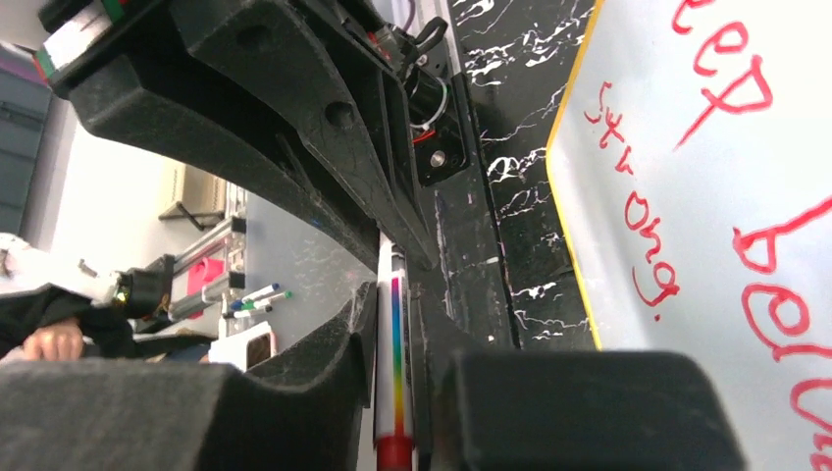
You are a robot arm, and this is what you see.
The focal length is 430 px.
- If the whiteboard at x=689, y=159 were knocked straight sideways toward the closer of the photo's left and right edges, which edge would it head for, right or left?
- right
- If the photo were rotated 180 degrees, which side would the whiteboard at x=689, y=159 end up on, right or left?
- left
